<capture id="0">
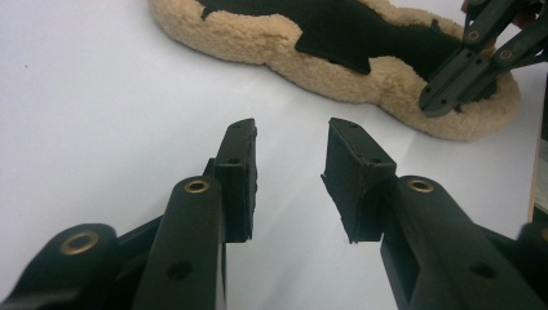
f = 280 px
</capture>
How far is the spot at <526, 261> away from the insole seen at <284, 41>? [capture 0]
~17.2 cm
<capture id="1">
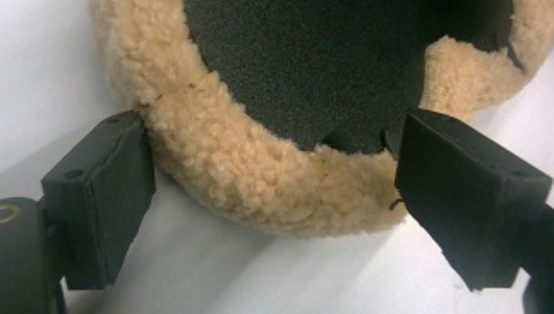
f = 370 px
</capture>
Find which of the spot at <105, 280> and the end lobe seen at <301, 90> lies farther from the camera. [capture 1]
The end lobe seen at <301, 90> lies farther out.
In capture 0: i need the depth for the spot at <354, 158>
About 8.4 cm.
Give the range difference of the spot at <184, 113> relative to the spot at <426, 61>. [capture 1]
Estimated -5.7 cm.
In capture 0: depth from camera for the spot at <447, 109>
Its depth is about 17.2 cm.
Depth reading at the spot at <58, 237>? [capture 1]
It's 6.2 cm away.
